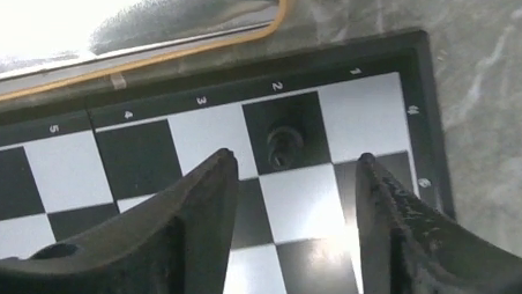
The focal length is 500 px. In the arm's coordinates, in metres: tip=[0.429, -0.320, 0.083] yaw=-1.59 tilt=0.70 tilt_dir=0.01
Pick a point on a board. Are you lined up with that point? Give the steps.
Board: at (203, 136)
Going straight down, the gripper lands at: (305, 117)
Offset right in the picture ≈ -0.043 m
Offset up in the picture ≈ -0.009 m
Picture right, in the arm's axes = (cos(yaw), sin(yaw)) = (cos(-1.59), sin(-1.59)) = (-0.019, -1.000)
Picture up, in the arm's axes = (-sin(yaw), cos(yaw)) = (1.000, -0.019)
Move = offset right × picture right + offset up × picture up = -0.043 × (-0.019, -1.000) + (-0.009) × (1.000, -0.019) = (-0.008, 0.043) m
Goal = tip + move = (0.429, -0.320) + (-0.008, 0.043) = (0.421, -0.277) m
Distance to move = √((-0.008)² + 0.043²) = 0.044 m
Lined up (within 0.02 m)? 0.044 ≥ 0.02, so no
